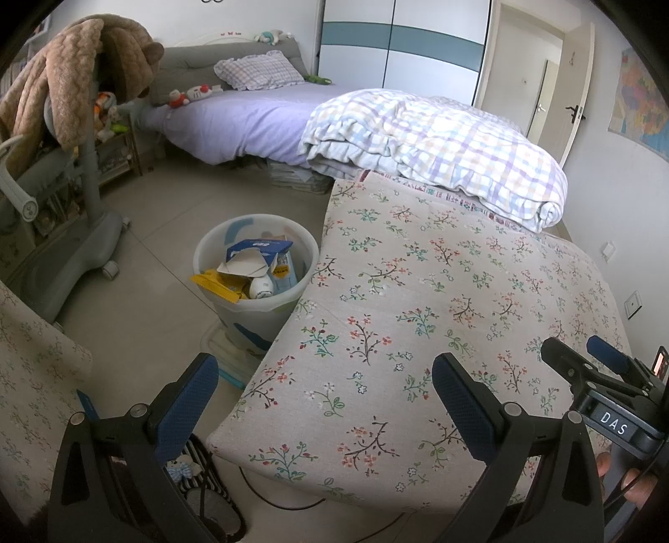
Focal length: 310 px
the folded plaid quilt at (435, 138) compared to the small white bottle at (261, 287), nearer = the small white bottle
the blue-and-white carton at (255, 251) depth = 34.9 cm
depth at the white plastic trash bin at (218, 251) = 39.7 cm
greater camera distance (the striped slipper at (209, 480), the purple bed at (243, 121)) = the purple bed
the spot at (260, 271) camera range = 34.0 cm
